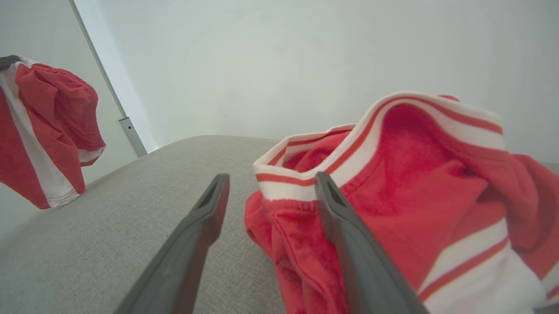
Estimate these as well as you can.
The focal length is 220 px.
- How far back from the lens is the spot at <81, 253>?
A: 102 mm
B: 69 mm
C: 151 mm
D: 224 mm
- D
- Tell me the distance between the camera and the spot at <344, 213>.
A: 83 mm
B: 172 mm
- A
- am i right that the spot at <111, 80> is further from camera than the spot at <86, 271>
A: Yes
B: No
- A
- Work out how far the spot at <116, 54> is from the camera's viewpoint.
A: 482 mm
B: 865 mm
- B
- What is the distance between the spot at <111, 80> and the spot at <81, 253>, measured point to point?
A: 3272 mm
B: 933 mm
C: 1747 mm
- B
- What is the Euclidean distance between the spot at <86, 271> and the spot at <182, 91>?
A: 260 mm
B: 718 mm
C: 432 mm
D: 157 mm
- B
- In this picture, how far from the camera is the spot at <174, 134>?
A: 562 mm
B: 1563 mm
C: 937 mm
- C
